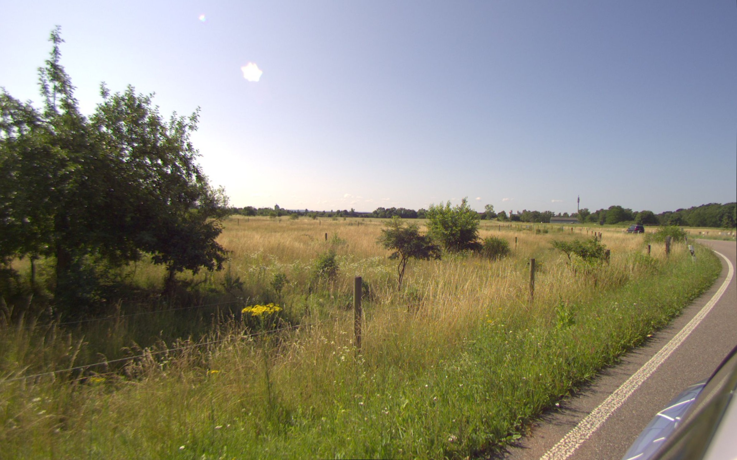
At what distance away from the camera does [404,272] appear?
14.9 metres

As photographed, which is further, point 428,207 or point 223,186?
point 428,207

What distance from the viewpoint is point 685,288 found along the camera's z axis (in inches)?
343

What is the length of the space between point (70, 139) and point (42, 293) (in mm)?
6381

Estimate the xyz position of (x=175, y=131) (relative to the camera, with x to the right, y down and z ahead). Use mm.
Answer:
(-4887, -2351, 9878)

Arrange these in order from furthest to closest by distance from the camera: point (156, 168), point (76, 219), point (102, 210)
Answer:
point (156, 168)
point (102, 210)
point (76, 219)

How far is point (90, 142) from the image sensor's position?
836 cm

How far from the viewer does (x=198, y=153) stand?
11043 millimetres

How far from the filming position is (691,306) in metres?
7.29

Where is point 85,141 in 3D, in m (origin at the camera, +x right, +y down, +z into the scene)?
(-6.46, -1.89, 8.86)

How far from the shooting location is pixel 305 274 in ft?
42.0

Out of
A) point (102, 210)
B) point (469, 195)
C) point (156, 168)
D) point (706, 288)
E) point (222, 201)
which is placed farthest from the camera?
point (469, 195)

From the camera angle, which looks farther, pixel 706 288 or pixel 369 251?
pixel 369 251

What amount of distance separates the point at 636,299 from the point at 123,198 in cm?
1126

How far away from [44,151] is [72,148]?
1.54ft

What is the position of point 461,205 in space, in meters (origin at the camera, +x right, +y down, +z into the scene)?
(6.21, -1.24, 24.11)

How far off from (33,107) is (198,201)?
470 cm

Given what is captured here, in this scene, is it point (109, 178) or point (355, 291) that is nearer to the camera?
point (109, 178)

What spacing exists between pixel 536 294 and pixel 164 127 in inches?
393

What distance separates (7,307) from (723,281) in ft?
60.2

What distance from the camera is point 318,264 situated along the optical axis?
13020 millimetres

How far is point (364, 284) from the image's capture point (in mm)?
11680

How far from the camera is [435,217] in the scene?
24872mm
